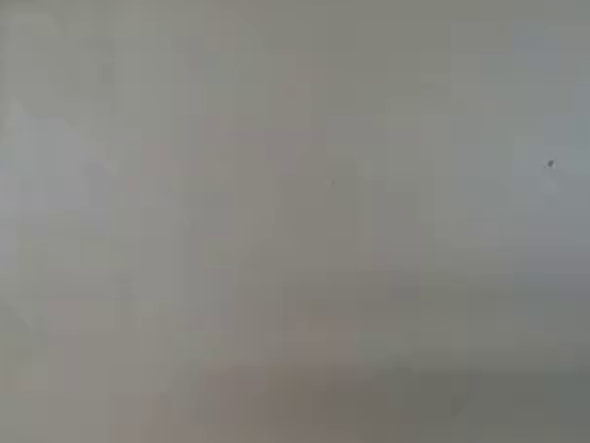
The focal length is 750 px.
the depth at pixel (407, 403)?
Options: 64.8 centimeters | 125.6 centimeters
64.8 centimeters
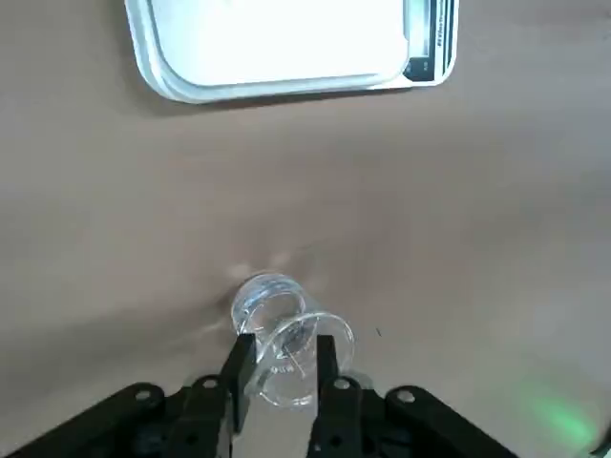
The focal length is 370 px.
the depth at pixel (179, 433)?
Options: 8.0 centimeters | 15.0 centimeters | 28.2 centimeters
8.0 centimeters
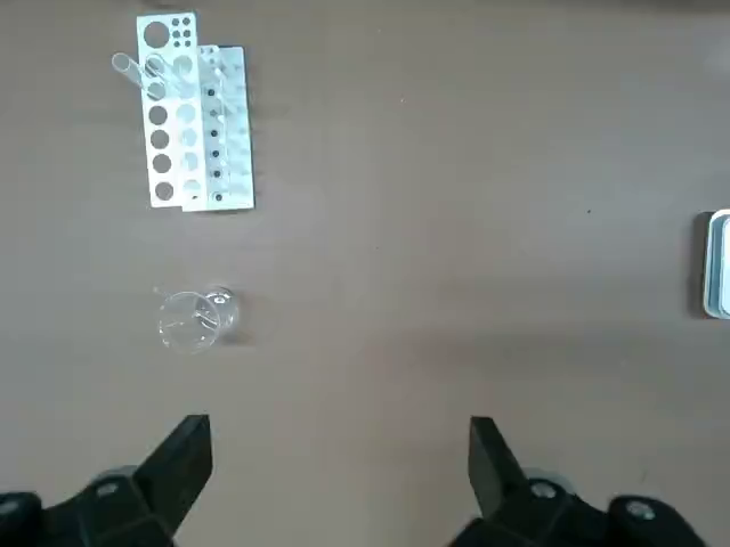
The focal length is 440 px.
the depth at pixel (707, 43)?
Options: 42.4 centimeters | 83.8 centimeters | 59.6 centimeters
59.6 centimeters
